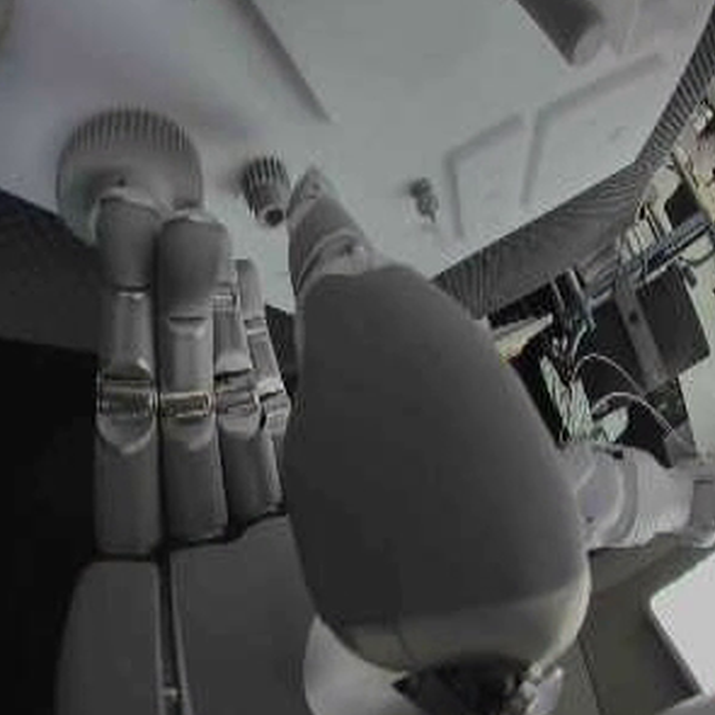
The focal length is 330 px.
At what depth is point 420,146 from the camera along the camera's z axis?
0.157 m

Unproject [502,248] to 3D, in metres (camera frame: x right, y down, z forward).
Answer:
(0.170, -0.098, 0.350)

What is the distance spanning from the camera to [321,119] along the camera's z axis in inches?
4.77

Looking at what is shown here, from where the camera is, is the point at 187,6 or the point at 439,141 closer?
the point at 187,6

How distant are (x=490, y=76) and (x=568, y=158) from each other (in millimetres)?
132

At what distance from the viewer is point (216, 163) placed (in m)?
0.119

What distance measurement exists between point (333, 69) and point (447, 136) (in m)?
0.089

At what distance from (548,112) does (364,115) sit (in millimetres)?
129

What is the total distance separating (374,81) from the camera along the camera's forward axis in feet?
0.330

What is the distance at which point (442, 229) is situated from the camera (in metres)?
0.250

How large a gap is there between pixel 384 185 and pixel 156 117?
12.5 cm

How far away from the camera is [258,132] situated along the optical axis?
0.115 meters

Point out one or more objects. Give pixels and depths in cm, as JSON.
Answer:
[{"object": "small gear", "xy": [265, 180], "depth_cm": 12.7}, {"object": "large gear", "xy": [132, 163], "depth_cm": 8.8}]

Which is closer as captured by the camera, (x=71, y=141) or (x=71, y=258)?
(x=71, y=141)

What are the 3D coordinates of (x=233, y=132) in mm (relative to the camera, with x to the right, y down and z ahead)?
(-48, -71, 110)

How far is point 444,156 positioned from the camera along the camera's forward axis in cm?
17.0

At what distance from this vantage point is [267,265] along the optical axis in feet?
0.671

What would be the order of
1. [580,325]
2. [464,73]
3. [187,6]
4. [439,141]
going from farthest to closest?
1. [580,325]
2. [439,141]
3. [464,73]
4. [187,6]
